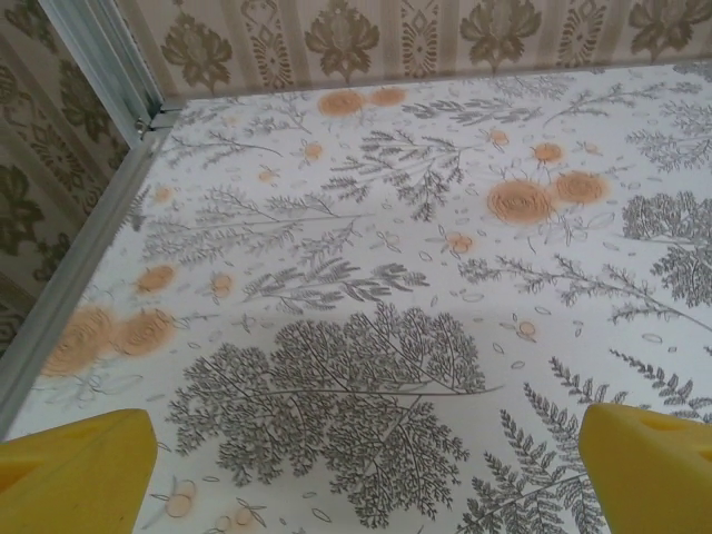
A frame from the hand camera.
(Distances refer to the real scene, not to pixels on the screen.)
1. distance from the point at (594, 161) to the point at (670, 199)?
5.2 centimeters
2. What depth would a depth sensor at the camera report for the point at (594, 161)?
29.4 centimeters
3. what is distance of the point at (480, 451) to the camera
18.8 centimeters
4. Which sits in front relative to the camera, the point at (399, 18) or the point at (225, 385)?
The point at (225, 385)
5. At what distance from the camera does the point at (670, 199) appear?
26.5 centimeters
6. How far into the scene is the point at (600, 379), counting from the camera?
20.1 centimeters
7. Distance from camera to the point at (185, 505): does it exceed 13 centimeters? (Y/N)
Y
